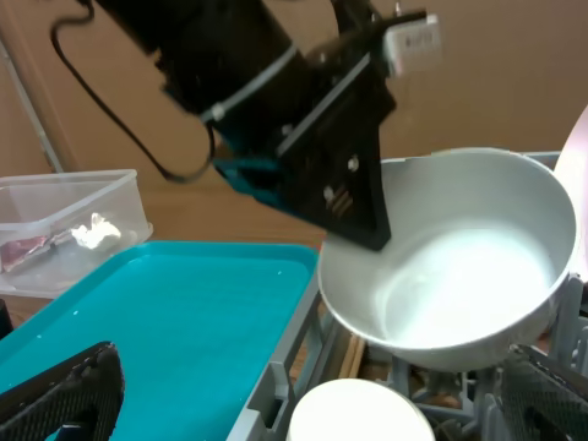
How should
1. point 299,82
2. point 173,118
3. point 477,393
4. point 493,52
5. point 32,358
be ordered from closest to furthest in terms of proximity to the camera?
point 299,82
point 477,393
point 32,358
point 493,52
point 173,118

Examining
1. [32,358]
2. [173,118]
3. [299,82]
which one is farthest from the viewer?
[173,118]

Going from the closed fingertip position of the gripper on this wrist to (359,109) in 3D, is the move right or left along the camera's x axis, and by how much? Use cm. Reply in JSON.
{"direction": "right", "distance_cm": 2.4}

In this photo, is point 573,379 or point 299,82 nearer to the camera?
point 573,379

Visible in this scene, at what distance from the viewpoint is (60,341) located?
0.427 m

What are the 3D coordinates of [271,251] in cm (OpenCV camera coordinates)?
(-2.8, 3.9, 50.2)

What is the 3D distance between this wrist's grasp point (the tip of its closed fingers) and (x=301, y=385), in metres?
0.162

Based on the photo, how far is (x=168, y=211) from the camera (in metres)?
0.728

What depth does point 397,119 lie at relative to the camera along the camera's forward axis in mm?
576

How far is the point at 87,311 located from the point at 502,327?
0.455 m

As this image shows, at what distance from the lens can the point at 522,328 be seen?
0.159 meters

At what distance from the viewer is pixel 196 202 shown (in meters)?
0.743

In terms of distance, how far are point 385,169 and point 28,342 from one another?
423mm

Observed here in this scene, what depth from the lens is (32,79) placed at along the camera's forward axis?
0.820m

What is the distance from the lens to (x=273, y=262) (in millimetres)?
495

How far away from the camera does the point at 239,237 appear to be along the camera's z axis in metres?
0.584

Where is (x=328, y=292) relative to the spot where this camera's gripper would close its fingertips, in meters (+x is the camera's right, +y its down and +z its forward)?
(0.014, 0.002, 0.108)

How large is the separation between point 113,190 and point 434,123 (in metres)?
0.456

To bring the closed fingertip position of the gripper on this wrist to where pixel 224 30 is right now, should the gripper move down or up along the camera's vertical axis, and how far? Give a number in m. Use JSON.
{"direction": "up", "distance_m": 0.111}

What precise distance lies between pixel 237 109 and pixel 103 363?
0.116 m

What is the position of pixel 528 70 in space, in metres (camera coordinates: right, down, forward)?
(0.296, -0.190, 0.486)

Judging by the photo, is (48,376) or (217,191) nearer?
(48,376)

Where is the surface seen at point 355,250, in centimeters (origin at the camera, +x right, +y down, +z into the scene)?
(3.6, 1.7, 23.0)

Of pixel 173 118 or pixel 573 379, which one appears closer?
pixel 573 379

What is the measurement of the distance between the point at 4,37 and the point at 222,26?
0.880m

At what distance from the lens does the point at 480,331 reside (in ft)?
0.609
